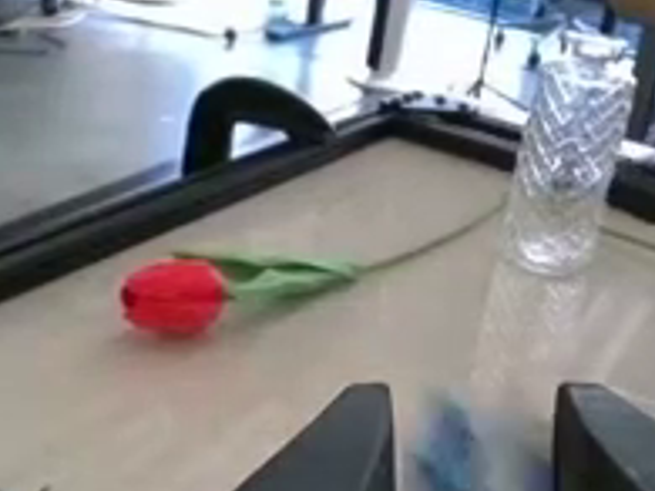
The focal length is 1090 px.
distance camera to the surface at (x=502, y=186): 30.3 inches.
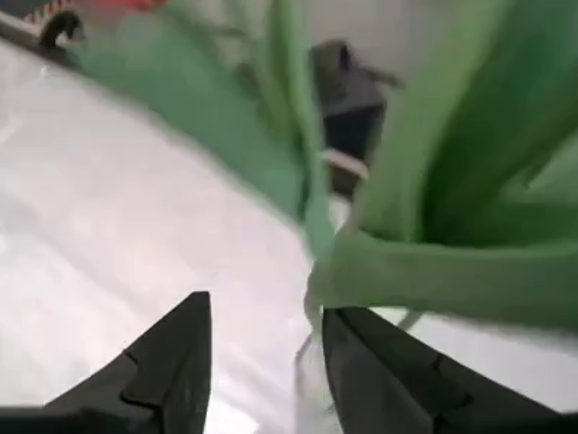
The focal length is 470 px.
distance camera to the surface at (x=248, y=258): 15.7 inches.
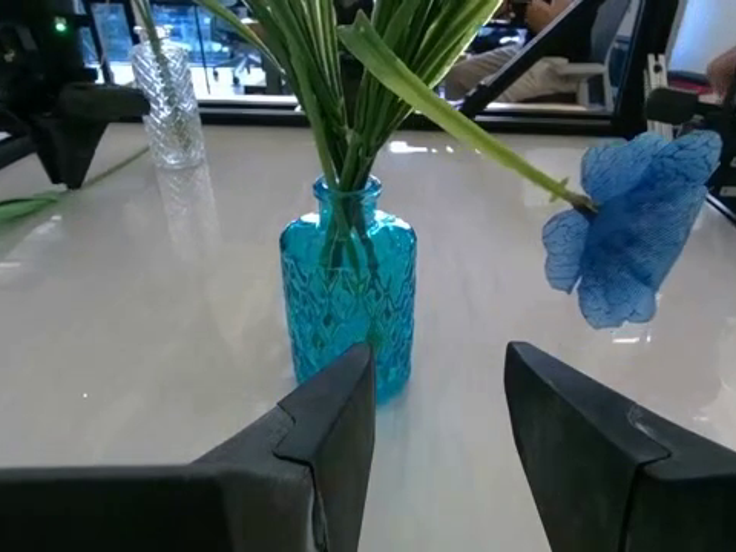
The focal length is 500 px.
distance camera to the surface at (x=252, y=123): 27.3 inches.
